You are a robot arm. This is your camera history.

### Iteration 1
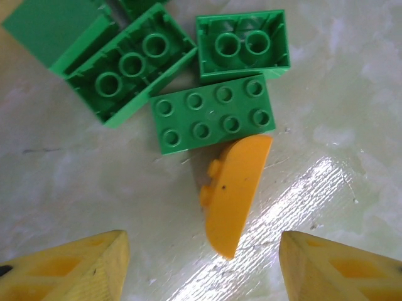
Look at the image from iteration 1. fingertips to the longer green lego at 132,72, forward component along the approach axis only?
About 6.8 centimetres
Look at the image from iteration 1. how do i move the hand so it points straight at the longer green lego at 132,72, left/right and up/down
4.0 centimetres to the left, then 4.4 centimetres up

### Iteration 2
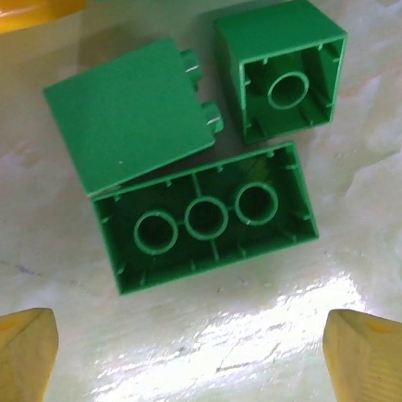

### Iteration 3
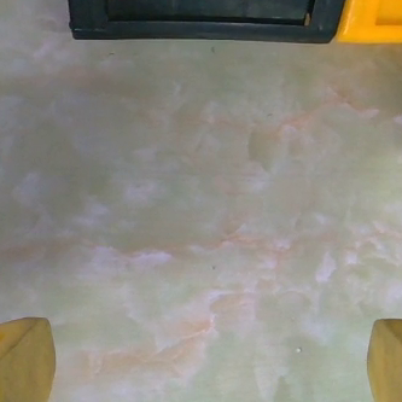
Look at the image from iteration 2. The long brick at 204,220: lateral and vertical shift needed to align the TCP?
0.4 centimetres to the right, then 0.7 centimetres up

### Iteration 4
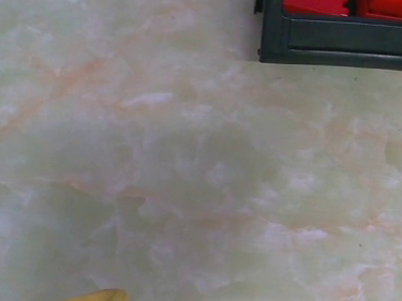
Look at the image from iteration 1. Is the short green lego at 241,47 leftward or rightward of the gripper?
Right
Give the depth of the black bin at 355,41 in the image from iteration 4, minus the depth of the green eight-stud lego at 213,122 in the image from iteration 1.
11.1 centimetres
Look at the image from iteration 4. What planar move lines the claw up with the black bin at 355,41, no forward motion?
5.1 centimetres to the right, then 1.1 centimetres up
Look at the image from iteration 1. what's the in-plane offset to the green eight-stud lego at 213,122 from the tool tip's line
0.5 centimetres to the right, then 2.1 centimetres up
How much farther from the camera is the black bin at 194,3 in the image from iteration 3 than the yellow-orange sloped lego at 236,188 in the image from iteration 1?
8.5 centimetres
